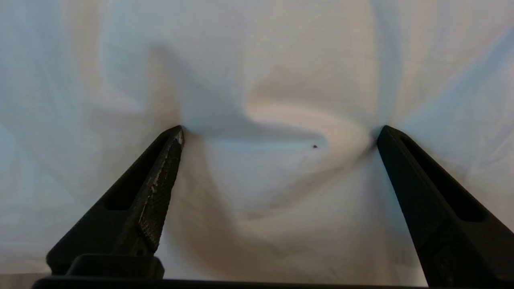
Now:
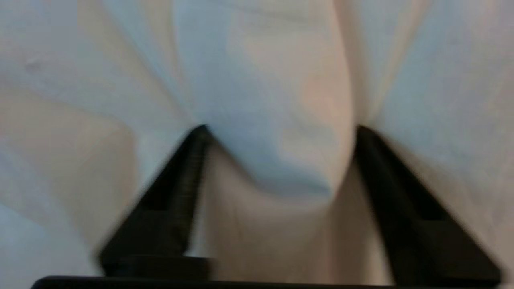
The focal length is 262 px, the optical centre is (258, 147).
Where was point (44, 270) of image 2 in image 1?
out of view
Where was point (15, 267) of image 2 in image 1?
out of view
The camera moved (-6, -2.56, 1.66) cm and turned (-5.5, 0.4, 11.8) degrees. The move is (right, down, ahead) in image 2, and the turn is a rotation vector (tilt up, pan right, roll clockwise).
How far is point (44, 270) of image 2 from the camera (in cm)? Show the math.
In image 1: out of view, so can't triangulate
Estimated depth ≈ 15.6 cm
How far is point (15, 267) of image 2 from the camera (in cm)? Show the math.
In image 1: out of view, so can't triangulate
Estimated depth ≈ 15.9 cm
